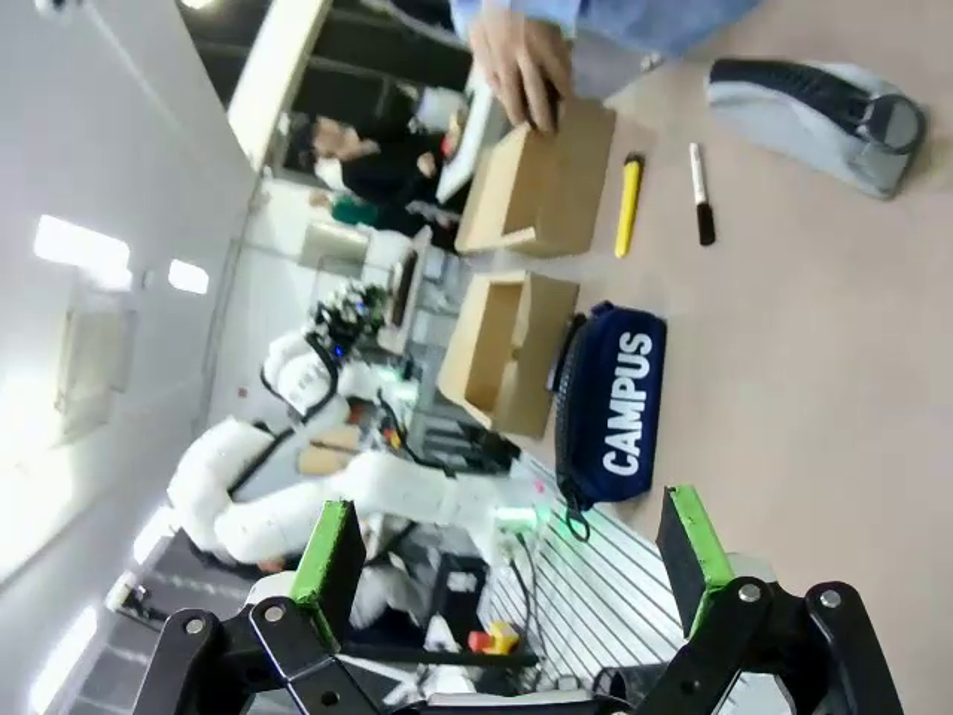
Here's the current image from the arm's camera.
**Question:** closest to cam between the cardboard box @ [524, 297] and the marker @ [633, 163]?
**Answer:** marker

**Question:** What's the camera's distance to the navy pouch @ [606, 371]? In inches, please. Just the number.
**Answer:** 21.9

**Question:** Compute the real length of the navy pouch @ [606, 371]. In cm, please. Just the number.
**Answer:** 20.3

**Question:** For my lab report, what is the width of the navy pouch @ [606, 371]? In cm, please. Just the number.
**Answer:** 10.7

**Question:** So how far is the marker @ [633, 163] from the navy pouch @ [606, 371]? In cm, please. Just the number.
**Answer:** 30.9

